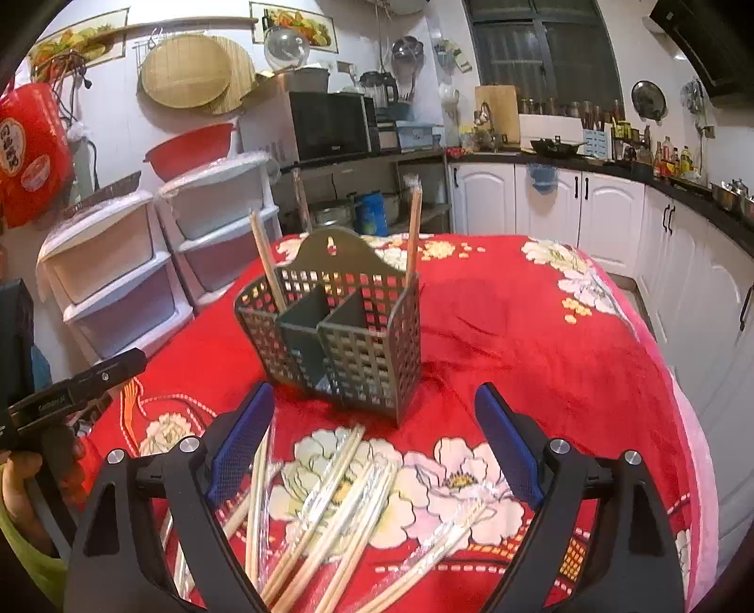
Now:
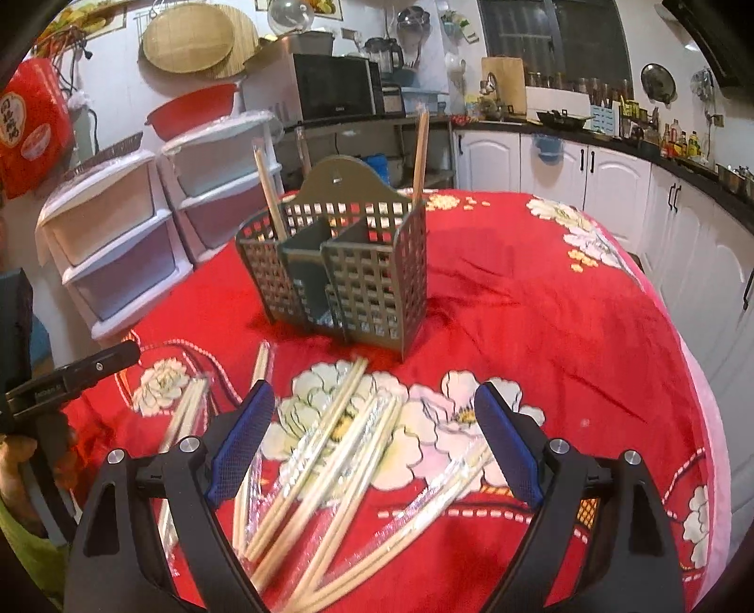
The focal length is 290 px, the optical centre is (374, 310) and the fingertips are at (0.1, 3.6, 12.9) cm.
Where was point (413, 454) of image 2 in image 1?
[407, 517]
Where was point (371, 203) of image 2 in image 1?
[366, 275]
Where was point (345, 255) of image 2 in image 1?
[340, 336]
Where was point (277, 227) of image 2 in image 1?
[275, 295]
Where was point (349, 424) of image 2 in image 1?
[348, 489]
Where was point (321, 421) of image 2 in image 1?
[322, 485]
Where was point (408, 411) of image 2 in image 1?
[403, 477]
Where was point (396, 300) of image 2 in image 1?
[390, 376]
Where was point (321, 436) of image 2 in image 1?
[323, 500]
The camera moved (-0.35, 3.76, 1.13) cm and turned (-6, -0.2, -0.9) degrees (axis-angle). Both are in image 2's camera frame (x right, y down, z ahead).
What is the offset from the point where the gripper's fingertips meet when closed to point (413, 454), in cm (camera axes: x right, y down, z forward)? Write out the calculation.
Match in image 1: (407, 517)
Lens distortion: too large to triangulate
Estimated depth ~ 17.8 cm
Right of the camera ~ 2.7 cm
Down from the camera ~ 9.8 cm
Offset = (right, down, depth) - fingertips = (2.7, 9.8, 17.8) - (0.1, 3.6, 12.9) = (2.6, 6.2, 4.9) cm
Would the fingertips close on that exact spot? no
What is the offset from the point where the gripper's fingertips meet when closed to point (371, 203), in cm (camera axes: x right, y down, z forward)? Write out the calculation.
Match in image 1: (366, 275)
Lens distortion: too large to triangulate
Estimated depth ~ 25.6 cm
Right of the camera ~ -0.3 cm
Down from the camera ~ -9.9 cm
Offset = (right, down, depth) - fingertips = (-0.3, -9.9, 25.6) - (0.1, 3.6, 12.9) = (-0.4, -13.5, 12.7) cm
Would the fingertips close on that exact spot? no
